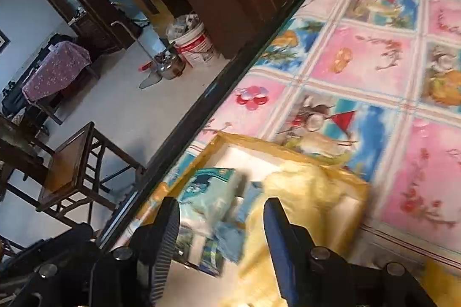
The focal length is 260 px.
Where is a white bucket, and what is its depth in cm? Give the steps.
Pixel: (194, 46)
Opposite edges: (183, 58), (210, 40)
Apparent size = √((210 − 183)² + (58 − 40)²) = 32 px
True size ≈ 24.2 cm
Depth = focal length × true size ÷ apparent size = 260 × 24.2 ÷ 32 = 196.6 cm
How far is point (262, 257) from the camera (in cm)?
18.6
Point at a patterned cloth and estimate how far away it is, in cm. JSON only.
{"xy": [61, 67], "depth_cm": 289.5}
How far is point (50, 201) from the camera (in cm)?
104.7
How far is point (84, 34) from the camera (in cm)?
361.5
